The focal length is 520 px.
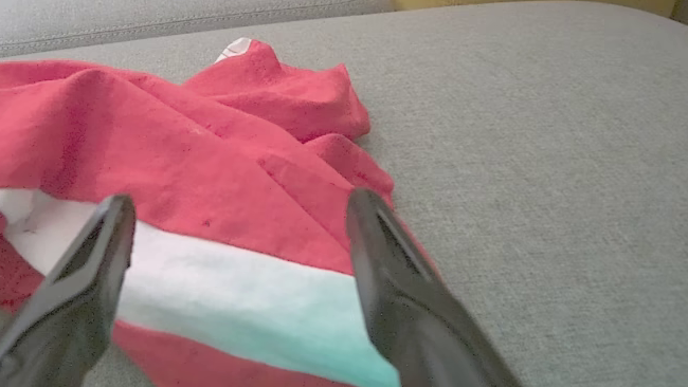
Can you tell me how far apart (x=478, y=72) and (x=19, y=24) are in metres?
0.52

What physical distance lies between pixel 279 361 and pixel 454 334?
0.322ft

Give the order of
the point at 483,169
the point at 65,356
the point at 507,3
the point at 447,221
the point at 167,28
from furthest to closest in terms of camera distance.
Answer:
1. the point at 167,28
2. the point at 507,3
3. the point at 483,169
4. the point at 447,221
5. the point at 65,356

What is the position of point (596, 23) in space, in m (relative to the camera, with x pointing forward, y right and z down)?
(0.456, 0.198, -0.136)

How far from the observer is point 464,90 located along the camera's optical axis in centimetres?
33.6

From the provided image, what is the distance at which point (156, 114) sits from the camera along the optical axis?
0.627ft

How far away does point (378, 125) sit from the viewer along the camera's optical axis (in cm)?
29.8

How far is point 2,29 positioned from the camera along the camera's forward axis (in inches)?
21.75

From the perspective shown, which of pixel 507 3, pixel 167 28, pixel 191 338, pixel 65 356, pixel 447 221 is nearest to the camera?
pixel 65 356

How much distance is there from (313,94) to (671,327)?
16.9cm

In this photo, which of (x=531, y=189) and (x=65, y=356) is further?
(x=531, y=189)

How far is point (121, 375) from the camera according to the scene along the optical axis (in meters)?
0.17

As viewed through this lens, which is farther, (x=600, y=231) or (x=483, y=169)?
(x=483, y=169)

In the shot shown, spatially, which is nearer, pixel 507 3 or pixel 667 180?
pixel 667 180

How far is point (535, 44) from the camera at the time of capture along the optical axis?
40.5 cm

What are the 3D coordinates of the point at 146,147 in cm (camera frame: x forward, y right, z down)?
(18.9, -7.5, -1.7)

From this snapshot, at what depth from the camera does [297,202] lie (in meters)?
0.18

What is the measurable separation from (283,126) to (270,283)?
10.3 centimetres

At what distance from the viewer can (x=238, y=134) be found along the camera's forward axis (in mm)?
196

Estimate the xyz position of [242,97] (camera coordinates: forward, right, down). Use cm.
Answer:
(24.3, -4.8, -4.5)

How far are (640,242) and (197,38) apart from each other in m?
0.33

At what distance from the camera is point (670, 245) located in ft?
0.80

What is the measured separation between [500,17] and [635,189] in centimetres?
24.1
